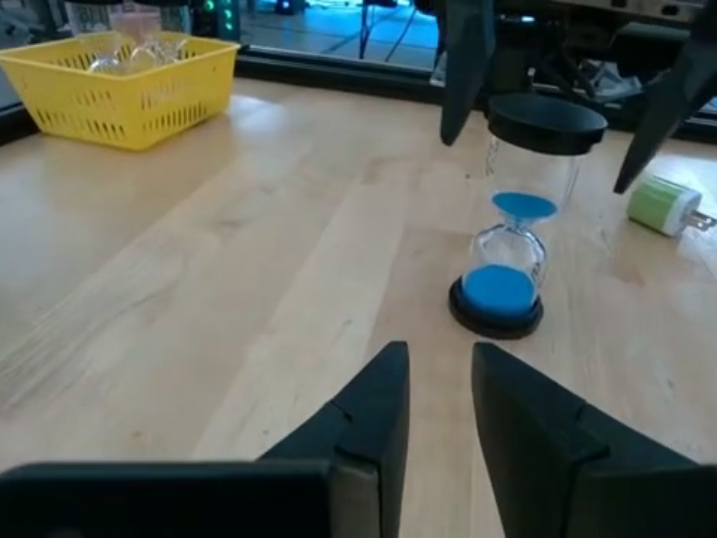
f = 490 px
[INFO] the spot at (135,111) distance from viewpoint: 350 mm.
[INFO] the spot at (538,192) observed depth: 178 mm.
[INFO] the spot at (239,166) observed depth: 361 mm.
